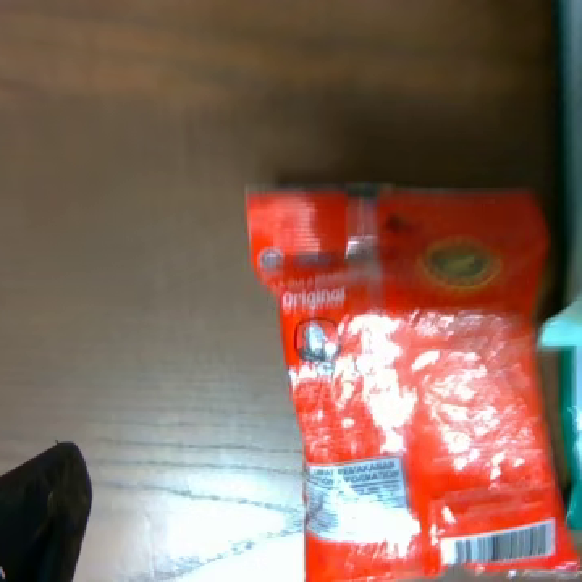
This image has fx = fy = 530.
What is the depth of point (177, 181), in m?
0.225
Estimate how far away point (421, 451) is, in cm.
19.4
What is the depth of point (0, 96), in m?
0.225
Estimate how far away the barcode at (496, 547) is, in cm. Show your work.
Real span ≈ 4.4 cm
Edges: (442, 557), (553, 537)
Span in the image = sqrt((553 - 442)^2 + (557 - 537)^2) = 113 px
Distance = focal length * real span / span in the image = 530 * 4.4 / 113 = 20.6 cm
